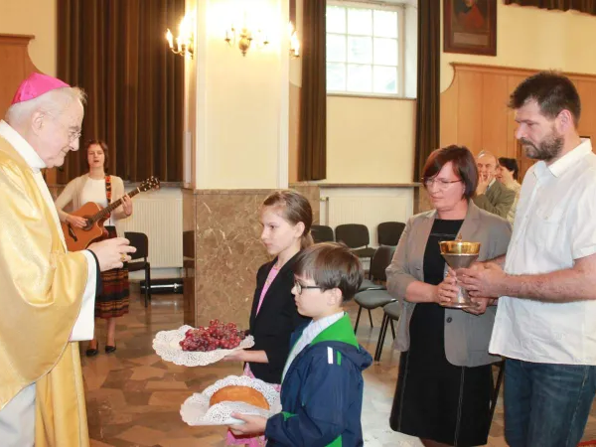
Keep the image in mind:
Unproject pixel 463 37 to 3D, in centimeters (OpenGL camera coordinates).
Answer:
(274, 309, -1043)

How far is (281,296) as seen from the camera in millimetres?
2572

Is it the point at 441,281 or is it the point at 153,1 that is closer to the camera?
the point at 441,281

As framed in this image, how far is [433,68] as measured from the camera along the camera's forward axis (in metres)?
10.1

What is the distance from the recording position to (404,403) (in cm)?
283

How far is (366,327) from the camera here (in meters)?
6.98

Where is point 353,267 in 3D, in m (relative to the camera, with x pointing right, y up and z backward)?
(0.18, -0.15, -2.08)

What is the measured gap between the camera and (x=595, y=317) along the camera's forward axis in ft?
7.38

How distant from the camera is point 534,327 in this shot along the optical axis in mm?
2299

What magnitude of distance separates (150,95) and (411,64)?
4333mm

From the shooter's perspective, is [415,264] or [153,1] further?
[153,1]

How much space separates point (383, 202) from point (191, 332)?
8.01 meters

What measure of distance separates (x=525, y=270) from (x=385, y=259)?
390 cm

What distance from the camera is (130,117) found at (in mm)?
8754

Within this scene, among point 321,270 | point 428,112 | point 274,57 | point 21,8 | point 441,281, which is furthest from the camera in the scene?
point 428,112

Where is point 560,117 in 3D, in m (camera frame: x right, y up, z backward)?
(0.95, 0.38, -2.28)

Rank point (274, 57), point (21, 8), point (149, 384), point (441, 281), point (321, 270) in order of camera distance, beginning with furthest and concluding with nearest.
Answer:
point (21, 8), point (274, 57), point (149, 384), point (441, 281), point (321, 270)

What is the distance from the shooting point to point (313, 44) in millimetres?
9340

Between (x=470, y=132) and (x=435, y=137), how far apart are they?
804mm

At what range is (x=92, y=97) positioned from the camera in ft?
27.8

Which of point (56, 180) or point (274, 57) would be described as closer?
point (274, 57)

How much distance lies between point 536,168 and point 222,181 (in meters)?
4.15

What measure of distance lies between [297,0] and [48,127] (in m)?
7.73
